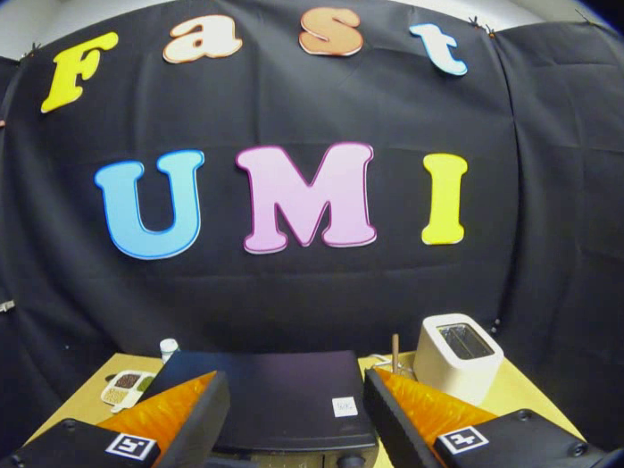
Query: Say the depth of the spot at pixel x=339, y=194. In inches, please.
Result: ~30.5 inches.
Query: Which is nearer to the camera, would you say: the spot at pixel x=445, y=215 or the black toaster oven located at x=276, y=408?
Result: The black toaster oven located at x=276, y=408.
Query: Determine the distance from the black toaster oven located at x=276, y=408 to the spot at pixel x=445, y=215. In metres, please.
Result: ~0.751 metres.
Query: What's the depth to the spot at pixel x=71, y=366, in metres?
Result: ~0.647 metres.
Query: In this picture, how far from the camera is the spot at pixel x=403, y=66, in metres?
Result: ~0.726 metres.
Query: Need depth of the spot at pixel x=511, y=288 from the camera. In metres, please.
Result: ~0.873 metres.
